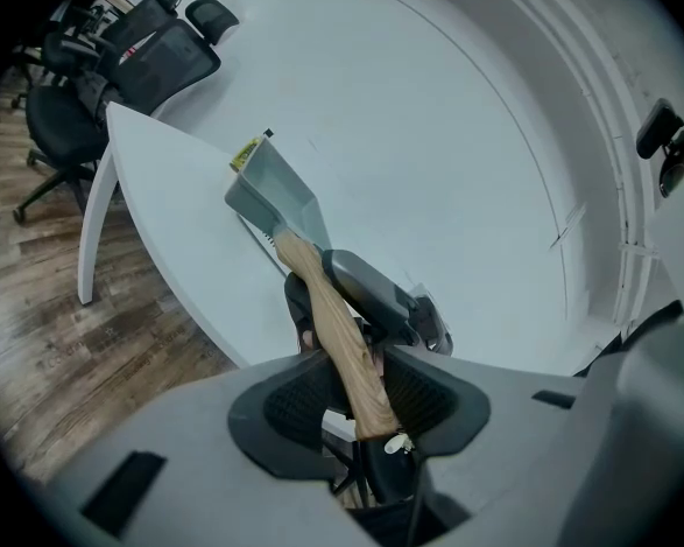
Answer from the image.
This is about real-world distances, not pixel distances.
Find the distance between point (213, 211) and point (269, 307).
approx. 26.5 cm
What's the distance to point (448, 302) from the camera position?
approx. 82.5 cm
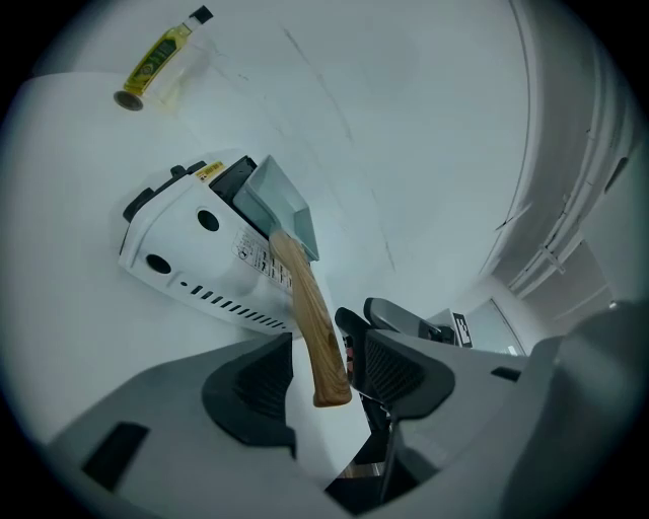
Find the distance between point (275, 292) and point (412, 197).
approx. 56.0 cm
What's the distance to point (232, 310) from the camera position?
approx. 15.1 cm
